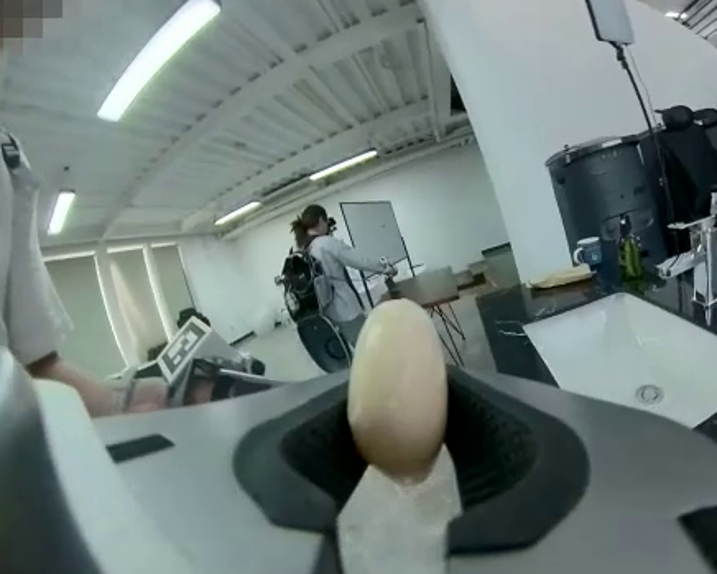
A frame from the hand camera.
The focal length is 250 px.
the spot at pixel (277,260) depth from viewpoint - 4.9 m
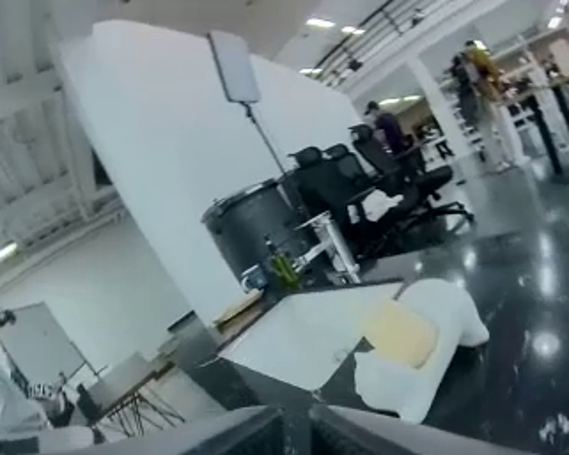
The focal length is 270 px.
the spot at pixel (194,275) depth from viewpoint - 1.4 m
